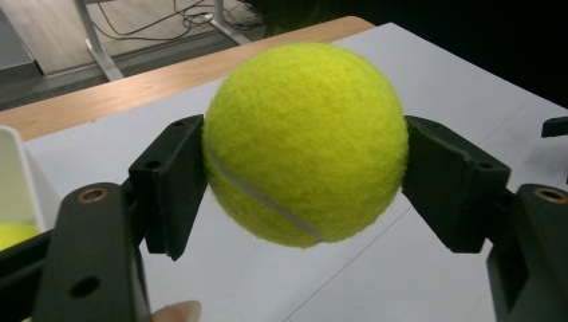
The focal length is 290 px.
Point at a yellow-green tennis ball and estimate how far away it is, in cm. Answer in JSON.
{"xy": [306, 136], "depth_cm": 6.5}
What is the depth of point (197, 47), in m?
1.84
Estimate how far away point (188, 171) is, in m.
0.09
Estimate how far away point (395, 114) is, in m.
0.07
